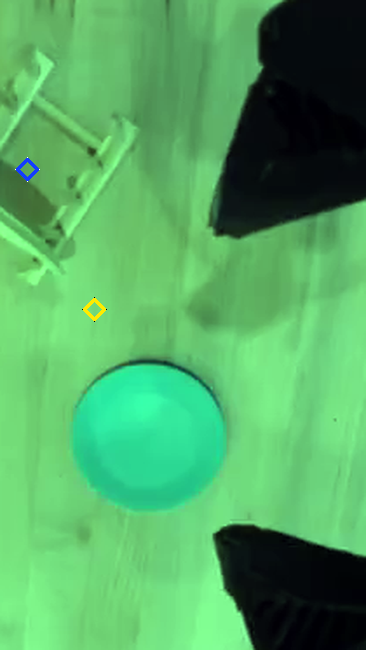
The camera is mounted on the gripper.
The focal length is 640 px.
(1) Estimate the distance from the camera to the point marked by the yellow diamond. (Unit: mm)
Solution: Somewhere near 462 mm.
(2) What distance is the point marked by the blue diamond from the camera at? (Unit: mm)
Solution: Roughly 447 mm.
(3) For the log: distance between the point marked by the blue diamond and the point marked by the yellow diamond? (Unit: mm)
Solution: Just about 105 mm.
